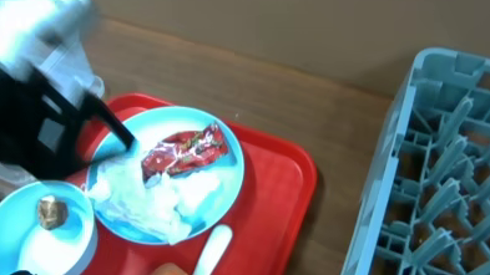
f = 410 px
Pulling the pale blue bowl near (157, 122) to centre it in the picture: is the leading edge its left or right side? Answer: right
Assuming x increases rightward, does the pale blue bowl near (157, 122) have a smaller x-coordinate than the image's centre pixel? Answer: yes
